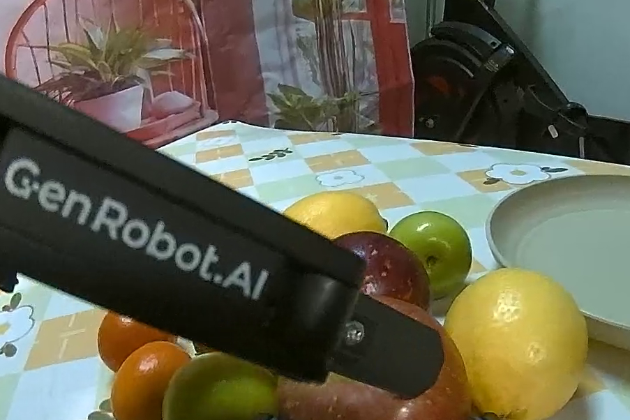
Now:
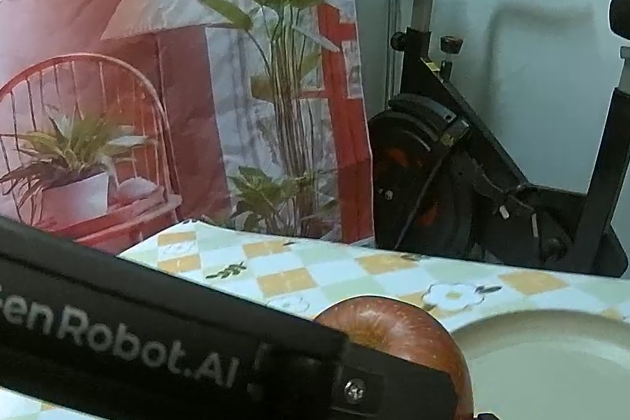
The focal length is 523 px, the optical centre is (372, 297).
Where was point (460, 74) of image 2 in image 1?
[504, 5]
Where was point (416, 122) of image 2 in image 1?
[459, 49]
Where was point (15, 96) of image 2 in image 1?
[48, 8]
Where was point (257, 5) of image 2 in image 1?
out of view
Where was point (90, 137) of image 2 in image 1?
[125, 50]
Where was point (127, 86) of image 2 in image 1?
[164, 0]
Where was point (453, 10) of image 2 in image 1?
out of view
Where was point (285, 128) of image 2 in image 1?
[325, 49]
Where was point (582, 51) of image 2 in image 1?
out of view
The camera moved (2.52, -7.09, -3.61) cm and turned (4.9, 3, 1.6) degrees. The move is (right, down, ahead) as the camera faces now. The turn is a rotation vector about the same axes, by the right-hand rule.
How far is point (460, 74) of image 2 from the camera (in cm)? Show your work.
In image 1: (504, 5)
Lens distortion: too large to triangulate
Estimated depth ≈ 142.6 cm
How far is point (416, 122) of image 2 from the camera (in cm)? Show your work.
In image 1: (459, 49)
Lens distortion: too large to triangulate
Estimated depth ≈ 123.0 cm
